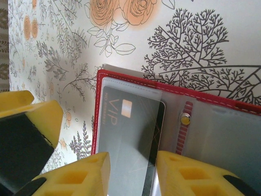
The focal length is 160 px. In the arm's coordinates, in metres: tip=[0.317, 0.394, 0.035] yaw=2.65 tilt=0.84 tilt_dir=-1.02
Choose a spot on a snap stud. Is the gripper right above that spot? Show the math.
Snap stud: pixel (185, 119)
Where the gripper would land: (150, 151)
Error right in the image ≈ 0.025 m
Error up in the image ≈ 0.024 m
Image right, in the arm's axes = (cos(yaw), sin(yaw)) = (cos(2.65), sin(2.65)) = (-0.882, 0.472)
Image up, in the arm's axes = (-sin(yaw), cos(yaw)) = (-0.472, -0.882)
Move = error right × image right + error up × image up = 0.025 × (-0.882, 0.472) + 0.024 × (-0.472, -0.882) = (-0.033, -0.009) m
Goal = tip + move = (0.317, 0.394) + (-0.033, -0.009) = (0.284, 0.385) m
Length of the move = √((-0.033)² + (-0.009)²) = 0.034 m
Lined up (within 0.02 m)? 0.034 ≥ 0.02, so no
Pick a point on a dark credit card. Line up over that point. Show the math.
Dark credit card: pixel (122, 134)
Where the gripper would land: (150, 151)
Error right in the image ≈ -0.025 m
Error up in the image ≈ 0.006 m
Image right, in the arm's axes = (cos(yaw), sin(yaw)) = (cos(2.65), sin(2.65)) = (-0.882, 0.472)
Image up, in the arm's axes = (-sin(yaw), cos(yaw)) = (-0.472, -0.882)
Move = error right × image right + error up × image up = -0.025 × (-0.882, 0.472) + 0.006 × (-0.472, -0.882) = (0.019, -0.017) m
Goal = tip + move = (0.317, 0.394) + (0.019, -0.017) = (0.336, 0.377) m
Length of the move = √(0.019² + (-0.017)²) = 0.025 m
Lined up already (within 0.02 m)? 0.025 ≥ 0.02, so no
